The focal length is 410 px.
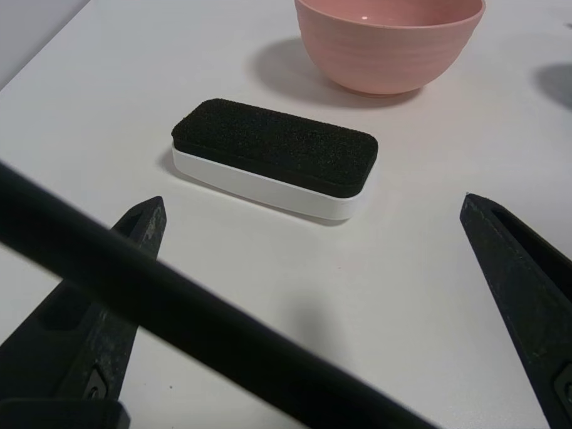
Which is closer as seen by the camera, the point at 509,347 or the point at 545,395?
the point at 545,395

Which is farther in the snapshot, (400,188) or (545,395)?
(400,188)

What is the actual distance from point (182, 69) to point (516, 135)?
296 millimetres

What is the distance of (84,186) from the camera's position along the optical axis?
262 millimetres

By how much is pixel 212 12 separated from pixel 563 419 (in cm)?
52.3

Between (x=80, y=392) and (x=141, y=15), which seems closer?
(x=80, y=392)

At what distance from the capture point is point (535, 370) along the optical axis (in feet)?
0.292

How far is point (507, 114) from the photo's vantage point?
0.333 m

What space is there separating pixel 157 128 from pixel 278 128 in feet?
0.360

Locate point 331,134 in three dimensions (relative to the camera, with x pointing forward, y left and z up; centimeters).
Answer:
(25.1, -2.8, 4.9)

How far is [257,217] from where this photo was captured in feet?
0.801

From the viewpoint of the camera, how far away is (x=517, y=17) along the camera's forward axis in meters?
0.498

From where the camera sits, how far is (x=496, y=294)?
0.344 feet

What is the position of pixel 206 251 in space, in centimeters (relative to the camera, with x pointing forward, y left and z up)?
(22.5, 4.5, -2.1)

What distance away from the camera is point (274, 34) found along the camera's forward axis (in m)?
0.446

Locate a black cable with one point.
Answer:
[131,291]

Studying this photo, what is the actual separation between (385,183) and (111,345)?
0.720ft

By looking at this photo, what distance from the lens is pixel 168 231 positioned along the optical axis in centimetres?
23.5
